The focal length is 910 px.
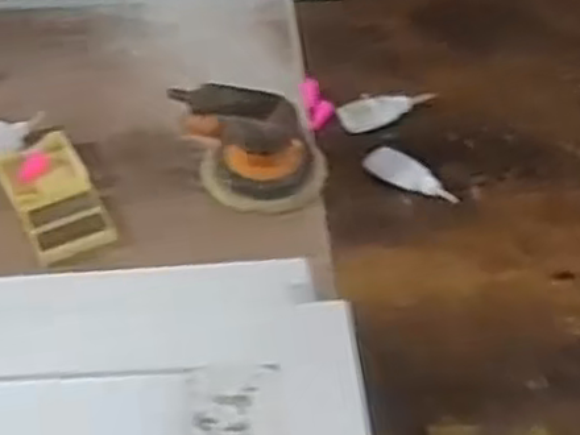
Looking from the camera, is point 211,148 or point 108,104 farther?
point 108,104

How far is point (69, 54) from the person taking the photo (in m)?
1.005

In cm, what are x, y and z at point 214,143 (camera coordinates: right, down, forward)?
(-7.4, -7.3, 88.7)

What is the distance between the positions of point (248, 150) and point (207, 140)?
0.168 feet

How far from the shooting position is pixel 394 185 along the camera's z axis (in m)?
0.886

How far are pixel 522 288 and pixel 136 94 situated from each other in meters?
0.449

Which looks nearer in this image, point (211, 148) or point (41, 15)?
point (211, 148)

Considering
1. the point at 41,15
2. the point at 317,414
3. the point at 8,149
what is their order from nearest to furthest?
1. the point at 317,414
2. the point at 8,149
3. the point at 41,15

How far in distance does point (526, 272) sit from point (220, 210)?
283mm

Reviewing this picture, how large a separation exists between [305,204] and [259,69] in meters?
0.180

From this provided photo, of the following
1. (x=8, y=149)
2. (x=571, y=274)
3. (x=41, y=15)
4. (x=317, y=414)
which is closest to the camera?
(x=317, y=414)

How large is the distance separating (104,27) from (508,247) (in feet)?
1.668

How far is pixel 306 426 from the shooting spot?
0.581 m

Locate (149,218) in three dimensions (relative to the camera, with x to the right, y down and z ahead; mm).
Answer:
(-133, 1, 862)

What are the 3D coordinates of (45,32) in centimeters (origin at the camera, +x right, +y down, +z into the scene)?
(-28.0, -21.2, 102.5)

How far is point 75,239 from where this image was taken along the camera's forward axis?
0.844m

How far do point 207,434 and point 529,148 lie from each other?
504 millimetres

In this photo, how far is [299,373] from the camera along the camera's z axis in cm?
60.7

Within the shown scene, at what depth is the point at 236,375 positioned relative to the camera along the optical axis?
60.8cm

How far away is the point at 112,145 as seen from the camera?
97.4 centimetres

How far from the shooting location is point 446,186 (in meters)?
0.890

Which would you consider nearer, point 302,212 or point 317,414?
point 317,414

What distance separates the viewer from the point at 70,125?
0.964 m
